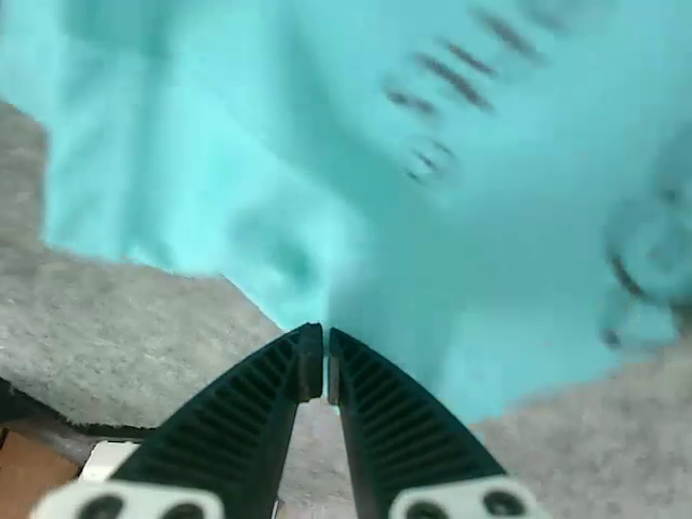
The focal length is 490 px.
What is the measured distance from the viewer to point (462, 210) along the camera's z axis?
133mm

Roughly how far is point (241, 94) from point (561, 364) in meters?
0.135

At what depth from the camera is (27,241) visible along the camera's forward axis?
16.7 centimetres

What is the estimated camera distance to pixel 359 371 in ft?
0.372

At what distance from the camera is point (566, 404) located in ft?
0.600

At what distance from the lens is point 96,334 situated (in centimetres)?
19.6

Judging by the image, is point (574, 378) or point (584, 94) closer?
point (584, 94)

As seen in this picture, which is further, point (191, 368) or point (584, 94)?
point (191, 368)

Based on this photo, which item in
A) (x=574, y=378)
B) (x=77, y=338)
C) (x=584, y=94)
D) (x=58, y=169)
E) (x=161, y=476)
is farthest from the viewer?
(x=77, y=338)

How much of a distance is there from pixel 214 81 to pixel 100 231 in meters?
0.069

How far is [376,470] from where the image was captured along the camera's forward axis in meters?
0.085

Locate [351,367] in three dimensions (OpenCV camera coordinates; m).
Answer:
(-0.001, 0.025, 0.115)

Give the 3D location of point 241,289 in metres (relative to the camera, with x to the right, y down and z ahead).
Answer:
(-0.039, 0.010, 0.163)

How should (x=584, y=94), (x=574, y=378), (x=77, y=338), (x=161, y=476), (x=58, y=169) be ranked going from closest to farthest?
(x=161, y=476) < (x=584, y=94) < (x=58, y=169) < (x=574, y=378) < (x=77, y=338)

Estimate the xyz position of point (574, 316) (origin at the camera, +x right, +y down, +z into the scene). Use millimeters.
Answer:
(69, 18, 155)

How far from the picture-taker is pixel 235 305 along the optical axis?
173 mm

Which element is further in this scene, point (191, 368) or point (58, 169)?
point (191, 368)

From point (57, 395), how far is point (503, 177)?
224 millimetres

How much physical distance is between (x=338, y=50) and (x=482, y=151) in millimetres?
44

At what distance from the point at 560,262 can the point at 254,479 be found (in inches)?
4.11

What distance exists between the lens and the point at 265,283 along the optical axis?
154mm

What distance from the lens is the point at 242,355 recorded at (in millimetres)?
191

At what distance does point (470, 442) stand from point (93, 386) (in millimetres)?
194
